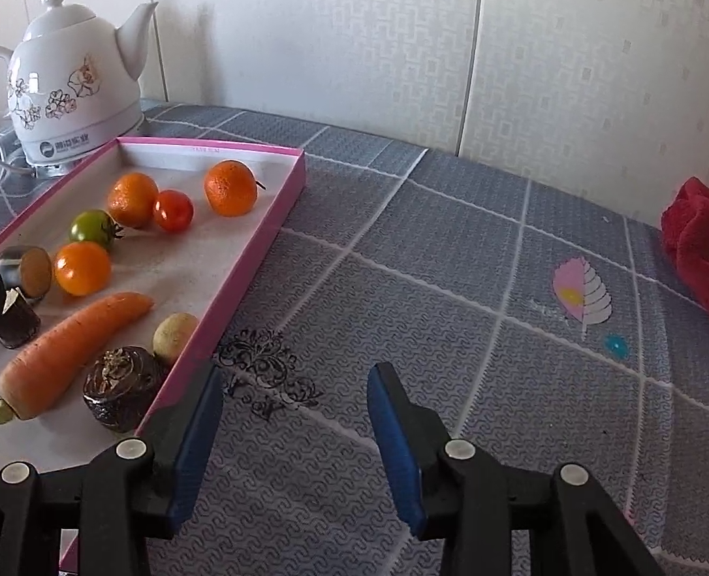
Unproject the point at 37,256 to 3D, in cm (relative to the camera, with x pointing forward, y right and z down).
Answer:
(18.9, -19.2, -1.7)

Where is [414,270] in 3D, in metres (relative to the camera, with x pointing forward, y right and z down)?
(0.249, 0.038, -0.010)

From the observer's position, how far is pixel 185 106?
17.07 inches

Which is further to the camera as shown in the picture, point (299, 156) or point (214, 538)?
point (299, 156)

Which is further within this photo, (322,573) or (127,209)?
(127,209)

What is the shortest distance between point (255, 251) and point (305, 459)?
11.9 centimetres

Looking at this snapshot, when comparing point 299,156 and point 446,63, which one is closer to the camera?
point 299,156

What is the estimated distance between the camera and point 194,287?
223 mm

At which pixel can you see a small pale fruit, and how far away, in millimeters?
(175, 330), 172 millimeters

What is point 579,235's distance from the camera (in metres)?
0.292

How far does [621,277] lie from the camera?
261 millimetres

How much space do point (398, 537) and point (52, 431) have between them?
166 mm

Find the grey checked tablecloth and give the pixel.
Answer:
(465,332)

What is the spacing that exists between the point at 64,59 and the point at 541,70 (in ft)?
1.422

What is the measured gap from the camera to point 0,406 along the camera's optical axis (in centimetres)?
12.5

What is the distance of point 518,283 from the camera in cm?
24.9

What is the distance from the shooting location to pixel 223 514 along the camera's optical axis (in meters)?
0.139

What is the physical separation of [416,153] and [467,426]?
10.30 inches

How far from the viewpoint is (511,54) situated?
0.289 m
